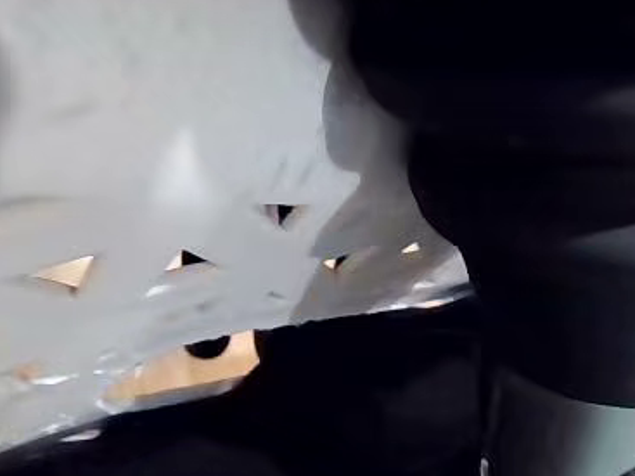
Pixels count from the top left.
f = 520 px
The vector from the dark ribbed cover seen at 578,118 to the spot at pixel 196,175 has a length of 38 mm.
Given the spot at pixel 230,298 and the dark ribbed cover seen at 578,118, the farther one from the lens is the spot at pixel 230,298.
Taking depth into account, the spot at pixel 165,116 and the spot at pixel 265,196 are 20 mm apart.
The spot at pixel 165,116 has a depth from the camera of 54 mm.
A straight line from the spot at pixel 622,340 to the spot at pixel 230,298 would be 55 mm long.
